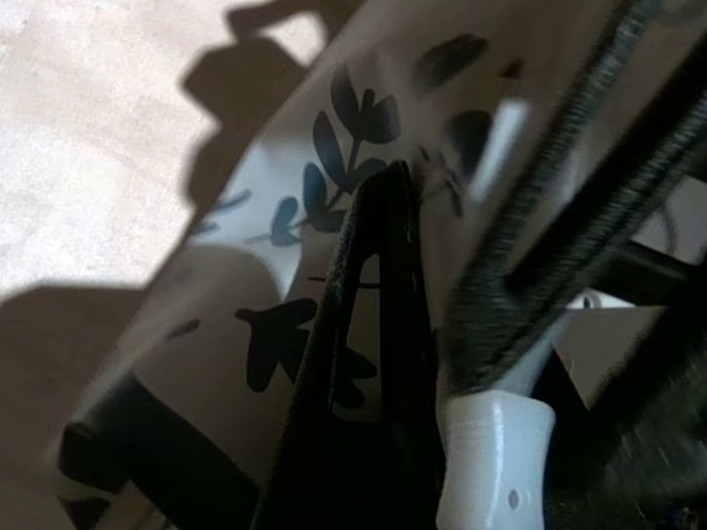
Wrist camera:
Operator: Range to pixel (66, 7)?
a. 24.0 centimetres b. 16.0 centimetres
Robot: a
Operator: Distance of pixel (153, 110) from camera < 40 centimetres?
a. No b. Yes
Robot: b
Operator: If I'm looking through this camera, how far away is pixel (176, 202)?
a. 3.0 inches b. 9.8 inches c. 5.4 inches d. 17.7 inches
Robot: b
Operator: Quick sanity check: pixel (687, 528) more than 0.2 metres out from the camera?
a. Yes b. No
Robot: a
